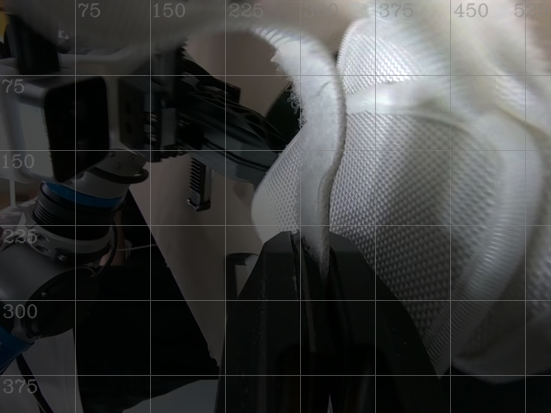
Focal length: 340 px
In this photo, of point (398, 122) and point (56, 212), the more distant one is point (56, 212).
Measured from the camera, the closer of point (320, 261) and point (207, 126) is point (320, 261).
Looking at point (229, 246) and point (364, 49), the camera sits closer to point (364, 49).
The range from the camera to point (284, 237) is 0.079 m.
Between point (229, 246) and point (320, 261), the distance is 0.165 m.
